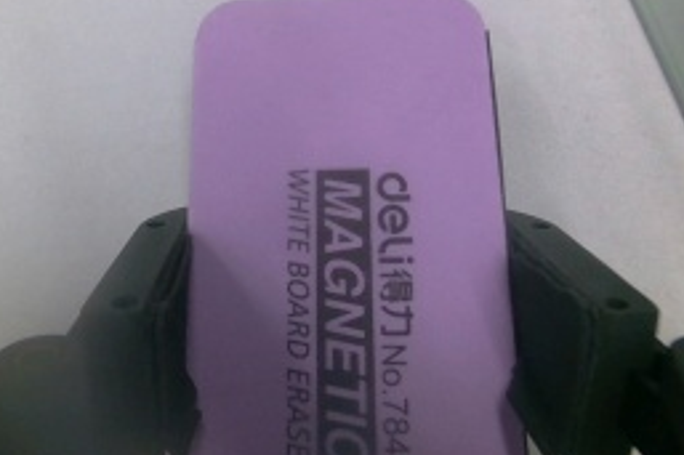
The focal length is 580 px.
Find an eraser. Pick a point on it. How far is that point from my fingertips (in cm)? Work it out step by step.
Where the fingertips would meet: pixel (334, 248), depth ≈ 11.2 cm
Eraser: pixel (344, 163), depth ≈ 8.0 cm
Forward = object depth - fingertip depth = 8.0 - 11.2 = -3.2 cm
Right of the fingertips ≈ -0.1 cm
Down from the fingertips ≈ -1.4 cm
Total distance = √(forward² + right² + down²) = √((-3.2)² + (-0.1)² + (-1.4)²) = 3.5 cm
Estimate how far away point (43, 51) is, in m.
0.135
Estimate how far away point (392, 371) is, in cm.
7.3
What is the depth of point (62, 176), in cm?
12.6
